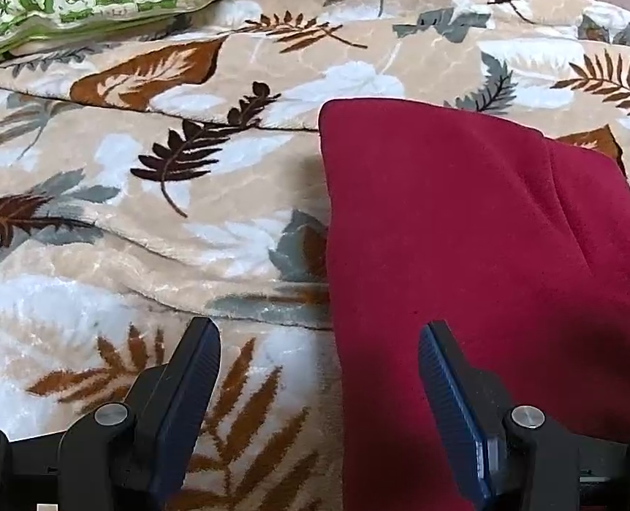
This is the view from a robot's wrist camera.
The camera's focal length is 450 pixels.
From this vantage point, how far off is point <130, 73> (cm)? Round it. It's roughly 40 cm from the lens.
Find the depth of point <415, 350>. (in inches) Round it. 6 in from the camera.
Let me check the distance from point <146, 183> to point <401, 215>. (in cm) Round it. My estimate is 21 cm.
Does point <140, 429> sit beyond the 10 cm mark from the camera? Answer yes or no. No.
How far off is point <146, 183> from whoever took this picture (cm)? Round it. 32 cm or so.
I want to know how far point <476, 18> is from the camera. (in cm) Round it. 47 cm, roughly.
